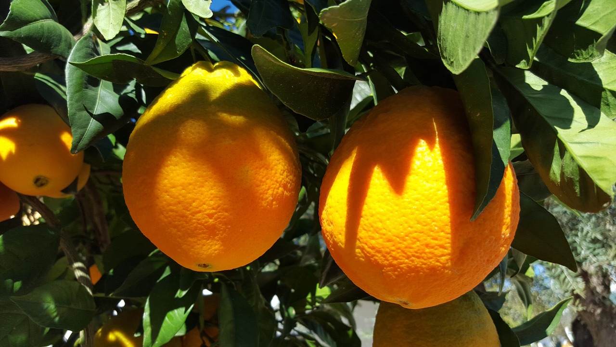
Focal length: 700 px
Query: 4 cm wide hole, the orange at pixel (413, 203) pass or not
True or false?
Result: False.
